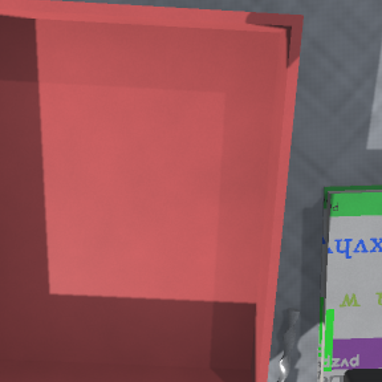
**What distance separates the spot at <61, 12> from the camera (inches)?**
5.7

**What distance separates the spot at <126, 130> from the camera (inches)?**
7.1

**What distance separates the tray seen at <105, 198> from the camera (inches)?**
7.4

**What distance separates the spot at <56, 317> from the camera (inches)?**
8.1

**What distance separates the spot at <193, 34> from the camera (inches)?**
6.7

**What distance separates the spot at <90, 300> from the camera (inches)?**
8.0

